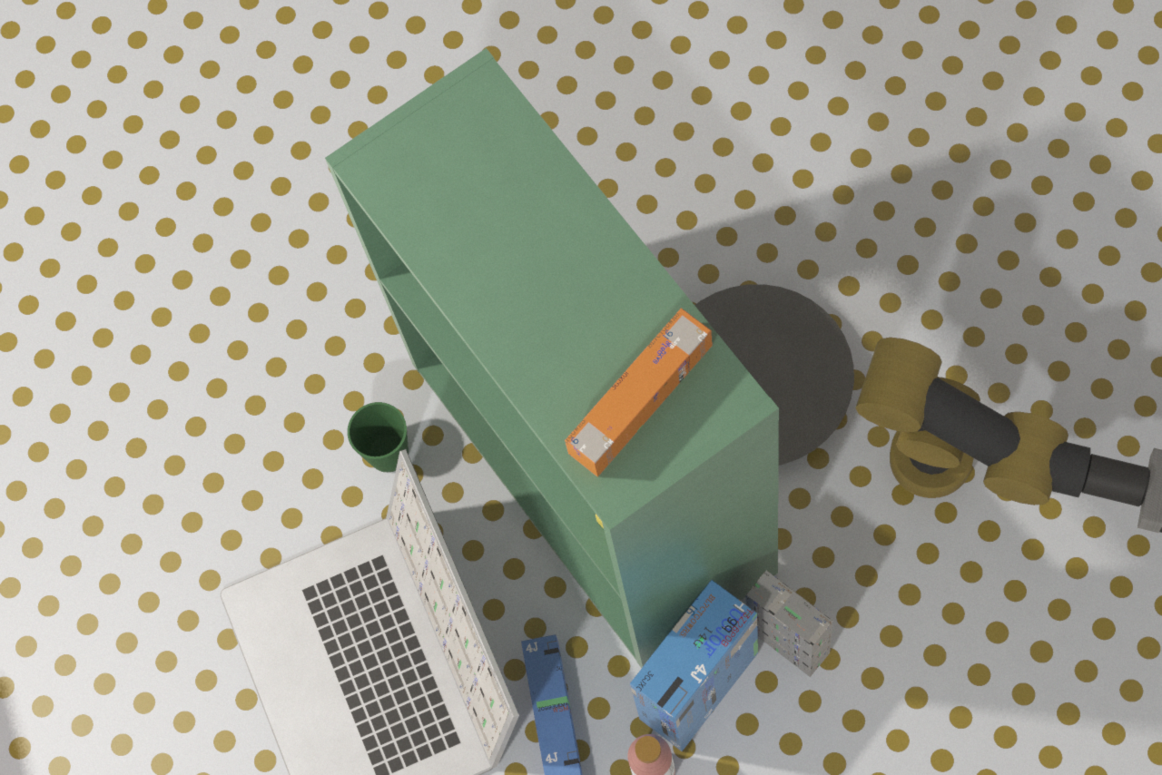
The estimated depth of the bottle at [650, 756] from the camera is 2.73 metres.
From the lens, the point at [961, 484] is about 2.94 metres away.
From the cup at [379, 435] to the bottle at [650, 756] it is 0.59 metres.
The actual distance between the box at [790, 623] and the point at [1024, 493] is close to 0.32 metres.
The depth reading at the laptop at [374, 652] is 2.93 metres.
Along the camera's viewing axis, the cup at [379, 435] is 3.03 metres out.
